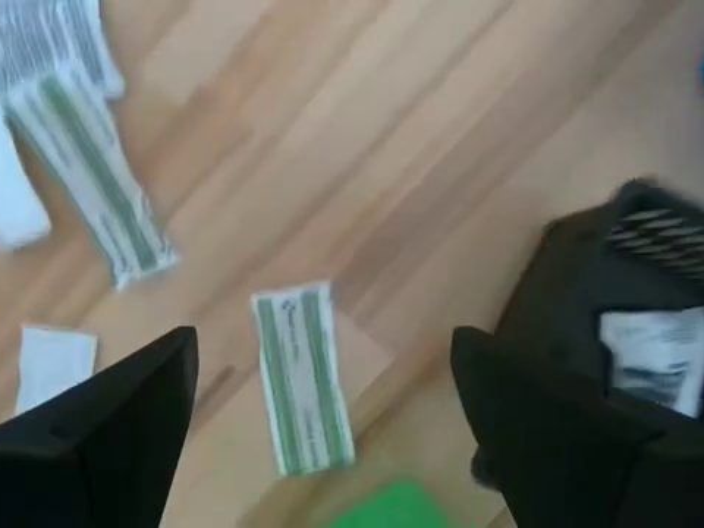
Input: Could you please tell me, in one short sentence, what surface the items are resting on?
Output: They are resting on a light brown wooden surface.
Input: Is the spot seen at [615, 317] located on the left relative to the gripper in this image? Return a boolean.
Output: False
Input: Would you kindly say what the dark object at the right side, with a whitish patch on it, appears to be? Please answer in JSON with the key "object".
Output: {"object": "a black bag or pouch-like container"}
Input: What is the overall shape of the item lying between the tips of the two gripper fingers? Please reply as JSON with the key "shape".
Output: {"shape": "rectangle"}
